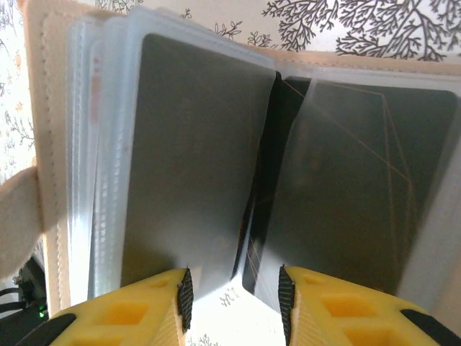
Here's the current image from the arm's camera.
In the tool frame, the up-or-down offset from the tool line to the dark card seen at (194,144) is 45mm up.
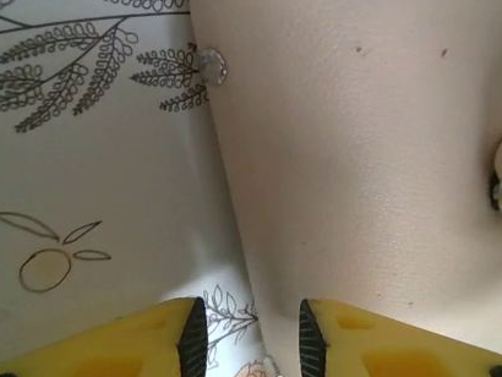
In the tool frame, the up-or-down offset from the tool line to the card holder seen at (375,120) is 40mm up.
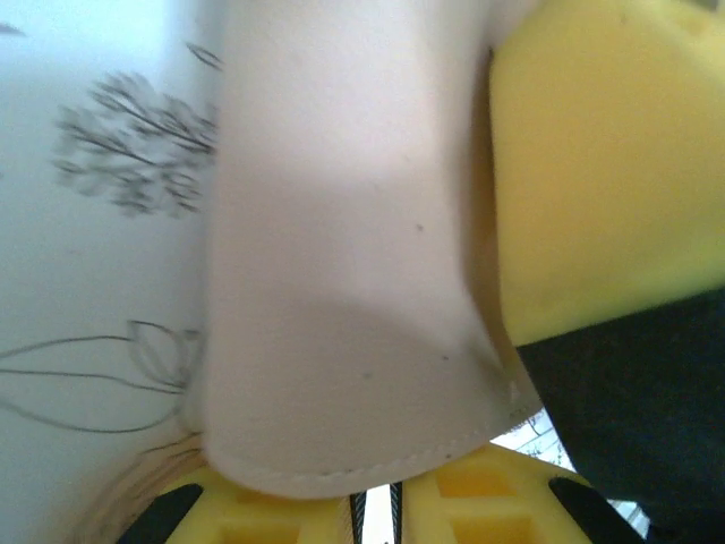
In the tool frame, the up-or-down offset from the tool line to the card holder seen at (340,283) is 41mm up.
